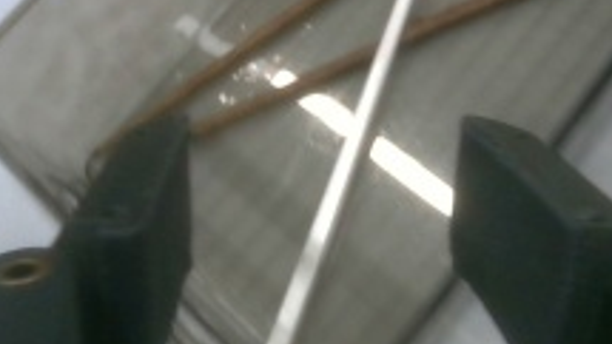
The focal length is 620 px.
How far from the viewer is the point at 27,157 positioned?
0.196 meters

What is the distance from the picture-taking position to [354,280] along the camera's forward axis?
0.692ft

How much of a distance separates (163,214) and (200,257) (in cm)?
15.0

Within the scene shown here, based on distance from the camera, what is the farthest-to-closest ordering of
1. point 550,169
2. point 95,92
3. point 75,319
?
point 95,92 → point 550,169 → point 75,319

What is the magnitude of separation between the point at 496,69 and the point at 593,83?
3.2cm

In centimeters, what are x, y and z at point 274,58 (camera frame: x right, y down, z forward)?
(-1.3, -4.6, 24.6)

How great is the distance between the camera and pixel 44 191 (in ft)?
0.544

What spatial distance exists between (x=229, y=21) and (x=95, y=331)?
0.204m

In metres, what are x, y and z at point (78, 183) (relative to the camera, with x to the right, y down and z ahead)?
(-0.090, 0.004, 0.241)

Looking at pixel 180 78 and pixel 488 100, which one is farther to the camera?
pixel 180 78

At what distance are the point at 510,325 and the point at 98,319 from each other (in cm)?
5.3

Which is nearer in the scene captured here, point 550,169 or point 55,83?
point 550,169

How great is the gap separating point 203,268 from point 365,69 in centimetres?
9.5

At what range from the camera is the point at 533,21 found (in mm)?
227

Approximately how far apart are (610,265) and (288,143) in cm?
16.7

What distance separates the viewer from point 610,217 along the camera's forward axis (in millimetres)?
73

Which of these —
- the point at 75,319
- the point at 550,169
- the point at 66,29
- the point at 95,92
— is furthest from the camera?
the point at 95,92

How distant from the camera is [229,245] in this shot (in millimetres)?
225

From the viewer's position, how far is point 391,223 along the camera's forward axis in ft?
0.704

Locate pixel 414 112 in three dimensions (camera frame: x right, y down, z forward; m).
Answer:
(0.039, -0.022, 0.226)

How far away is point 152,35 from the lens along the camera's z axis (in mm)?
240

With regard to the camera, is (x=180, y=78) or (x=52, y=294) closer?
(x=52, y=294)

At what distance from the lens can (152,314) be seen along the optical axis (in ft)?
0.245
